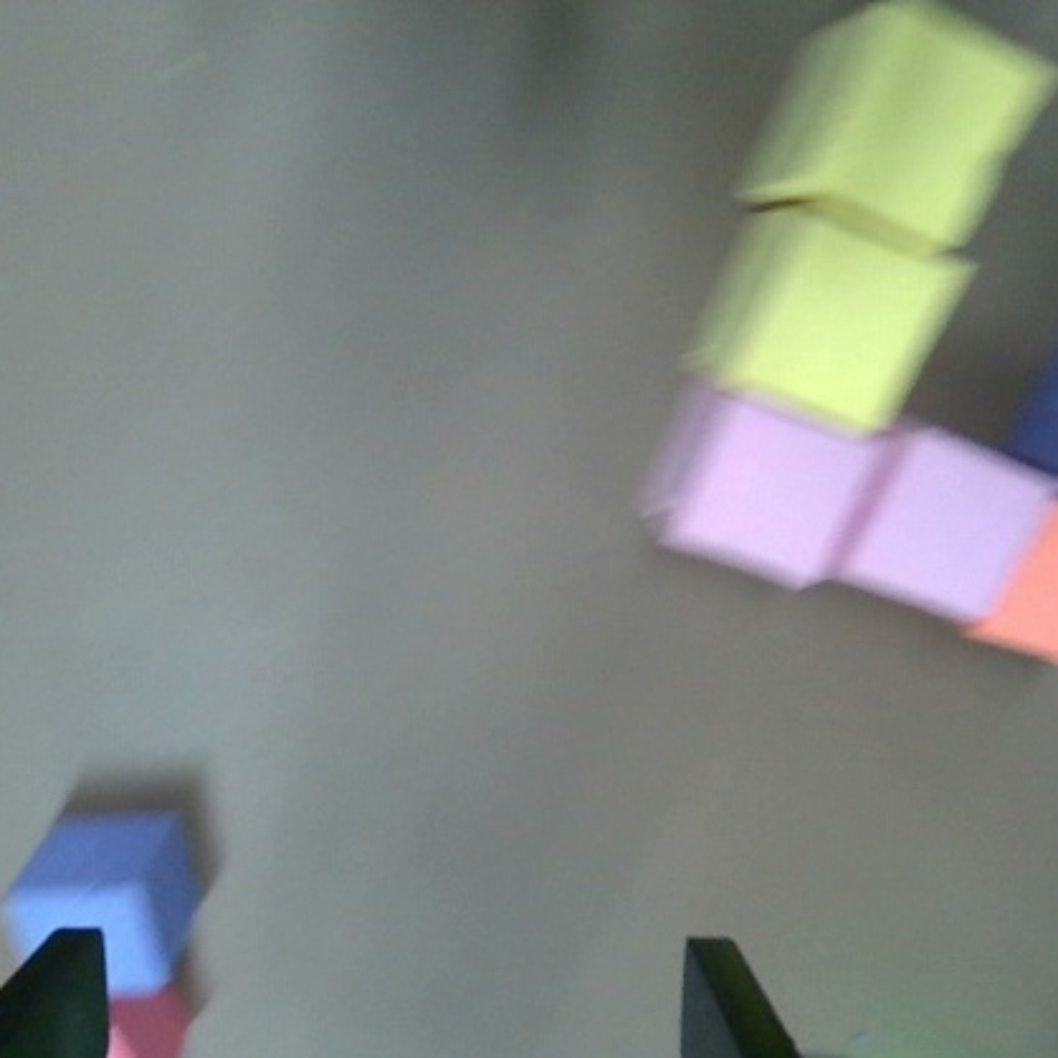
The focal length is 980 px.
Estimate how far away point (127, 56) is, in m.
0.364
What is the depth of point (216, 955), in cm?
52.1
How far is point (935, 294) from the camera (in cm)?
34.3
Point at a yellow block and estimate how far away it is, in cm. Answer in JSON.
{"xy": [823, 317], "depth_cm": 34.6}
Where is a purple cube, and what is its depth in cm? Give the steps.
Position in the image: (947, 530)
Edges: (921, 609), (980, 447)
Size in pixels = √((980 − 921)² + (609 − 447)²) = 172 px
True size ≈ 6.5 cm
Depth = focal length × true size / size in pixels = 980 × 6.5 / 172 = 37.0 cm
